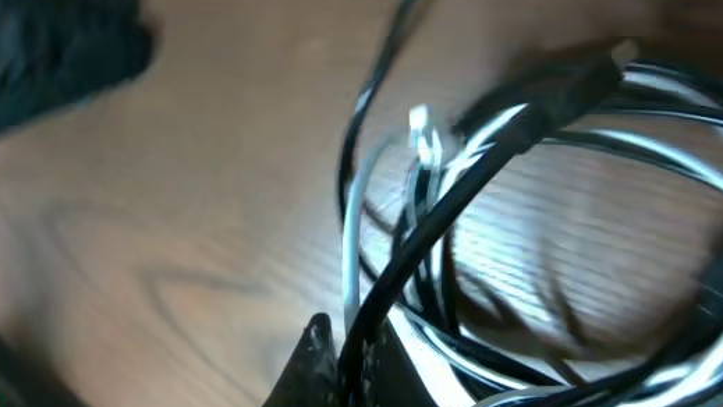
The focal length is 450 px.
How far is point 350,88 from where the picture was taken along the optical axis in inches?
7.39

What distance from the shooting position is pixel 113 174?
0.274 m

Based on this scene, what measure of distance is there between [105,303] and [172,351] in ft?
0.225

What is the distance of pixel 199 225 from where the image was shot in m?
0.248

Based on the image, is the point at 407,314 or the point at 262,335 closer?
the point at 407,314

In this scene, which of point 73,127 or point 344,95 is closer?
point 344,95

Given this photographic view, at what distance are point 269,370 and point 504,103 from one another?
18.6 centimetres

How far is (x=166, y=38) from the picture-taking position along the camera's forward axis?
0.745 feet

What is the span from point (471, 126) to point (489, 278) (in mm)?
60

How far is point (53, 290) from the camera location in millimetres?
342

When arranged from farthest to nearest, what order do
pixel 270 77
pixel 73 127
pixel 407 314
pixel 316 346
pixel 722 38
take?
pixel 73 127 > pixel 270 77 > pixel 407 314 > pixel 722 38 > pixel 316 346

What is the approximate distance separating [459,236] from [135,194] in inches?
7.76

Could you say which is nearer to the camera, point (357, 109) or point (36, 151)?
point (357, 109)

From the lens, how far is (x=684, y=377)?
0.490ft

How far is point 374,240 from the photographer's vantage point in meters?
0.198

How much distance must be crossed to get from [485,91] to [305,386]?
0.130 m

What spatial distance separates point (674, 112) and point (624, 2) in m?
0.037

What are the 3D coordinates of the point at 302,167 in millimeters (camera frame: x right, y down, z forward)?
(-27, -16, 208)

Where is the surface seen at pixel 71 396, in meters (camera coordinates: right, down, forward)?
(-0.245, 0.163, 0.370)

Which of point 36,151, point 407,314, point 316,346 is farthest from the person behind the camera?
point 36,151

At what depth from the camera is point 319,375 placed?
7.1 cm

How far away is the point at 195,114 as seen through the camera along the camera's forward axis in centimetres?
23.1

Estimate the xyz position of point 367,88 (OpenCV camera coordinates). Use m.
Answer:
(0.002, -0.047, 0.184)
